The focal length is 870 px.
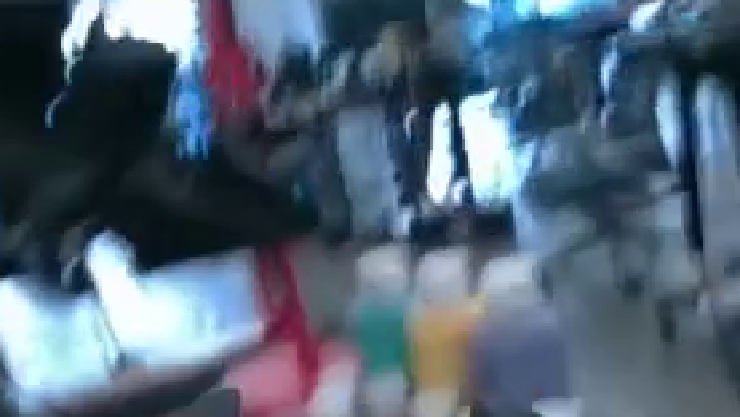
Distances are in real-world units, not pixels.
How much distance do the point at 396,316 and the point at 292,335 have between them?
0.260 meters

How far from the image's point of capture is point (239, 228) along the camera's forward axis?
415 mm

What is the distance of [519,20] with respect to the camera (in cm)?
388.1

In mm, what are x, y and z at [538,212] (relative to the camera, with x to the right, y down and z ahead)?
(743, 29, 3992)

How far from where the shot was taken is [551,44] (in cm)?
382.4

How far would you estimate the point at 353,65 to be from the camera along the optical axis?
4.283 m

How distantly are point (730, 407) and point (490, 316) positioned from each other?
2236 mm

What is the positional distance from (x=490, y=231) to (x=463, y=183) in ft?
0.865

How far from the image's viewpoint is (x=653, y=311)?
10.817 feet

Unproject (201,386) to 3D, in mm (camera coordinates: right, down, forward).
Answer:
(-164, 172, 813)

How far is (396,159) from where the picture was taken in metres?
4.308

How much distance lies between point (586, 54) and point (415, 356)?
343.1 cm

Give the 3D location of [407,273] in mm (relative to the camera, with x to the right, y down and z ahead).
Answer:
(22, 41, 534)

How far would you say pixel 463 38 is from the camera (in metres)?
4.036

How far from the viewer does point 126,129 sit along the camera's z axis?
451 mm

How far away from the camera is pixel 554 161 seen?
390.2cm
